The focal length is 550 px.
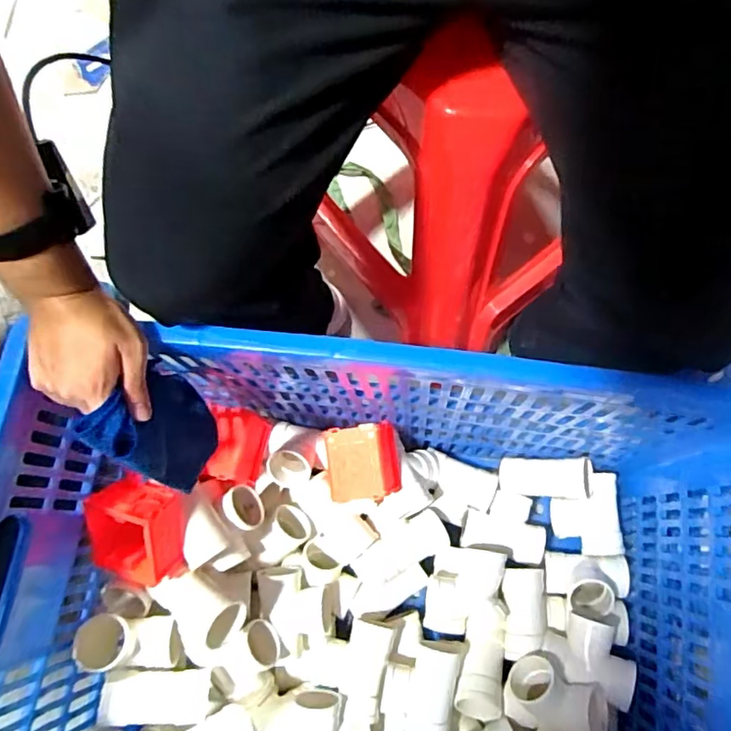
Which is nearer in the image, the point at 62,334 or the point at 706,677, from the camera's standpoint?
the point at 62,334

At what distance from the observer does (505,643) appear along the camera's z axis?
0.662 meters

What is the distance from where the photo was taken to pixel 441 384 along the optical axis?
490 mm

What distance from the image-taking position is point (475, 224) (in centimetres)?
53.6

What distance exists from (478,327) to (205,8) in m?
0.510

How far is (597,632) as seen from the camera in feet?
2.090

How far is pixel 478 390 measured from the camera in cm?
48.4

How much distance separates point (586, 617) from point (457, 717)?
0.648 feet

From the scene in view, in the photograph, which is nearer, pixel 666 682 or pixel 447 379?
pixel 447 379

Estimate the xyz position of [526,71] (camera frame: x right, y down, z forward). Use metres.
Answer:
(0.117, -0.212, 0.403)

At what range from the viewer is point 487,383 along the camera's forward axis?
0.464m

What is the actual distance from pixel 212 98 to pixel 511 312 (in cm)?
49.2

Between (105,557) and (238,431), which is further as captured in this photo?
(238,431)

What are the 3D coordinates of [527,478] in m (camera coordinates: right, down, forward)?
(0.223, 0.155, 0.741)

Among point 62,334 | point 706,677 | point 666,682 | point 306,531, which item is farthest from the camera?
point 306,531

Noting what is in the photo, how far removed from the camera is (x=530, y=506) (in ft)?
2.421

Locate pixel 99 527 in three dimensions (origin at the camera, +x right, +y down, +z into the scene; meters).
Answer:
(-0.277, 0.171, 0.588)

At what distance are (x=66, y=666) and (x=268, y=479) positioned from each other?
28.0 centimetres

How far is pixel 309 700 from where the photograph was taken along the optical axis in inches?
24.24

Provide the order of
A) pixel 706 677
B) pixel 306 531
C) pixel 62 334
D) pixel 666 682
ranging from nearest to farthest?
pixel 62 334
pixel 706 677
pixel 666 682
pixel 306 531

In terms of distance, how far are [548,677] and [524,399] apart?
334 mm

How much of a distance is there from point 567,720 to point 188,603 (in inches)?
17.15

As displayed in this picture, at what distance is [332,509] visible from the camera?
0.722 m
